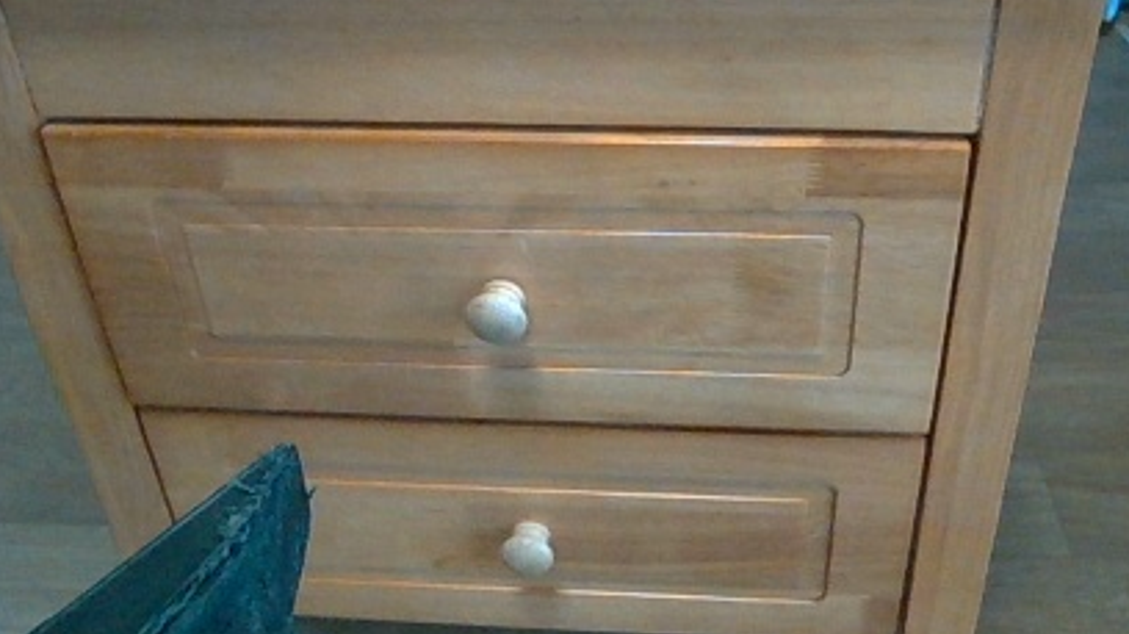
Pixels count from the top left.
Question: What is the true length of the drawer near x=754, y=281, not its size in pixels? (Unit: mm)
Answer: roughly 366 mm

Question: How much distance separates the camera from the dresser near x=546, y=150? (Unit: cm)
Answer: roughly 42.7 cm

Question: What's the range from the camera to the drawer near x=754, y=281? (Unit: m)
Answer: roughly 0.452 m

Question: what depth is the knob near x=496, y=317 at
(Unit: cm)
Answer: roughly 44.9 cm

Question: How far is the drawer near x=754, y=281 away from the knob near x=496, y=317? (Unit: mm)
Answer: roughly 106 mm

